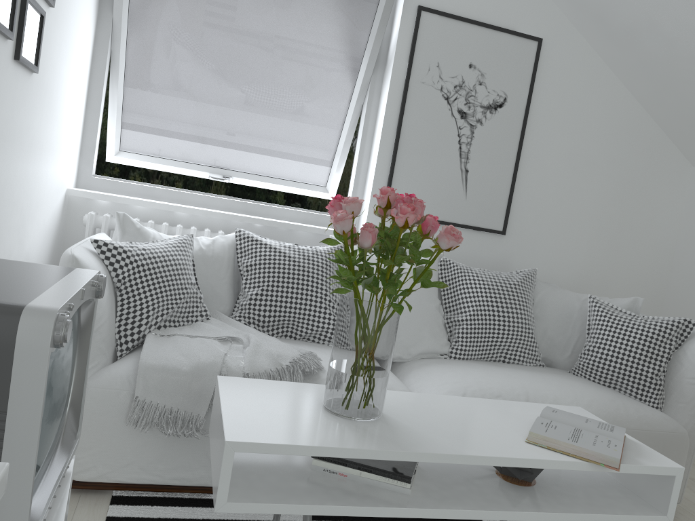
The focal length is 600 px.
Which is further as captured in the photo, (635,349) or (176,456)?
(635,349)

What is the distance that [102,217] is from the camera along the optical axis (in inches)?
107

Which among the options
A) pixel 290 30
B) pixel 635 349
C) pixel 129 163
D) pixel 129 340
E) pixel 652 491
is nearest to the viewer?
pixel 652 491

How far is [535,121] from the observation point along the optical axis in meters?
3.30

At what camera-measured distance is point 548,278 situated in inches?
135

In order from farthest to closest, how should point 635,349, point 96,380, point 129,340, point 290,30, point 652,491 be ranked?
point 290,30
point 635,349
point 129,340
point 96,380
point 652,491

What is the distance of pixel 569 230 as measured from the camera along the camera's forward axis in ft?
11.3

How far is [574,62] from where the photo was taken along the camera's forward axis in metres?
3.31

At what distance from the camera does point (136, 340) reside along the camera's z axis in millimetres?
2110

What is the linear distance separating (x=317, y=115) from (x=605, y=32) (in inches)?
62.0

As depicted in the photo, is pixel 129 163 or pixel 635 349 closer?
pixel 635 349

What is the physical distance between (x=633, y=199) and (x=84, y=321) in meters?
3.25

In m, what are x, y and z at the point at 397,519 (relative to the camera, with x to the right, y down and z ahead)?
(0.17, 0.90, 2.10)

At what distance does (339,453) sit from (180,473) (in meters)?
0.85

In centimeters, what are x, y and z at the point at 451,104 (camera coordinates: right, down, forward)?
(54, -82, 316)

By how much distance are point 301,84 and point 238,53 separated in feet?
1.16

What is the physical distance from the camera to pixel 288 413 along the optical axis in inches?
59.1

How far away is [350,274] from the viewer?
146 centimetres

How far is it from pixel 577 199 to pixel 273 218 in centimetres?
173

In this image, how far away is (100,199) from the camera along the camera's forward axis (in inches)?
108

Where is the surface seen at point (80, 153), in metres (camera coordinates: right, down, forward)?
(-1.28, -0.51, 2.88)

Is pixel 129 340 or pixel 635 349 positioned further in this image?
pixel 635 349

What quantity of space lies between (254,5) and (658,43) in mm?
1980
